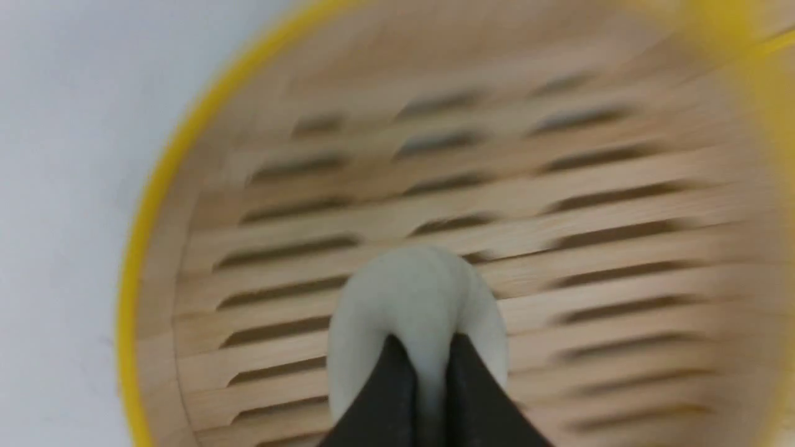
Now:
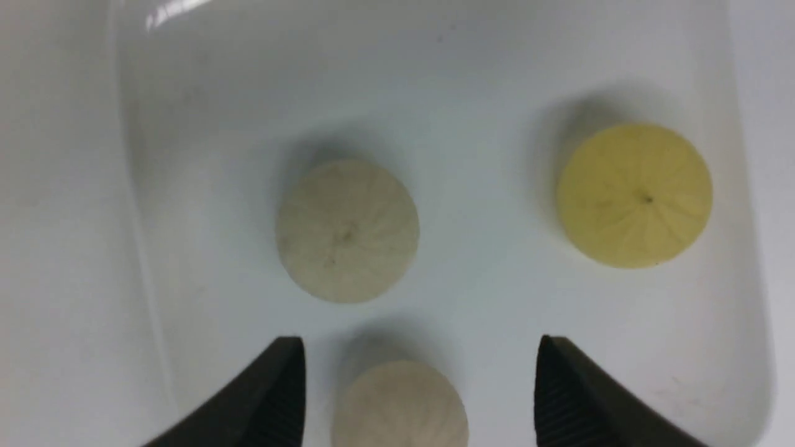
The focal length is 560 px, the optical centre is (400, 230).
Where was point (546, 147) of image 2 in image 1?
out of view
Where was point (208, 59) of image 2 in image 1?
out of view
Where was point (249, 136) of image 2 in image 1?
out of view
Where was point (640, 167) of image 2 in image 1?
out of view
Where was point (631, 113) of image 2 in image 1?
out of view
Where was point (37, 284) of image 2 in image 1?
out of view
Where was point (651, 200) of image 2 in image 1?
out of view
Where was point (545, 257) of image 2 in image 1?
out of view
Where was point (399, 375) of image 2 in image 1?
out of view
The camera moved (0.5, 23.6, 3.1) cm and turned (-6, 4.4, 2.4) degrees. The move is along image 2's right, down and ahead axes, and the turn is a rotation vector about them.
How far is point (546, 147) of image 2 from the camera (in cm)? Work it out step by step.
Same point in image 1: out of view, so can't triangulate
Estimated depth ≈ 23.9 cm
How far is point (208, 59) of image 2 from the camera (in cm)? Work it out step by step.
Same point in image 1: out of view, so can't triangulate
Estimated depth ≈ 22.4 cm
